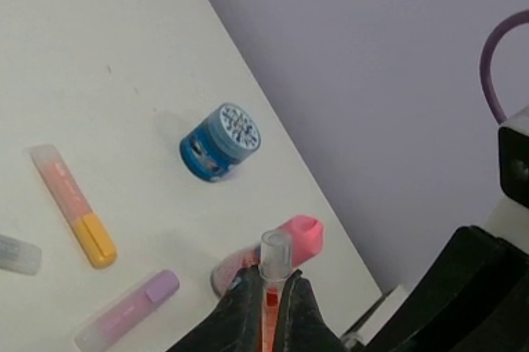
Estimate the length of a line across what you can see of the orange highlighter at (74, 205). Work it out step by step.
Actual size ≈ 12.2 cm
Endpoints: (41, 146), (108, 265)
Apparent size = √((108 − 41)² + (265 − 146)²) = 137 px
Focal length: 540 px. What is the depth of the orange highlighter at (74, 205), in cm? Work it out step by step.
Depth = focal length × actual size / apparent size = 540 × 12.2 / 137 = 48.1 cm
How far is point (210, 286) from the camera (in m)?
0.56
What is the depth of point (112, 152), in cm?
54.2
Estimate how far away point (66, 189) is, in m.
0.46
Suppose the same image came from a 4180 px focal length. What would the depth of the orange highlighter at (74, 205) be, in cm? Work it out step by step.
Depth = focal length × actual size / apparent size = 4180 × 12.2 / 137 = 372.2 cm
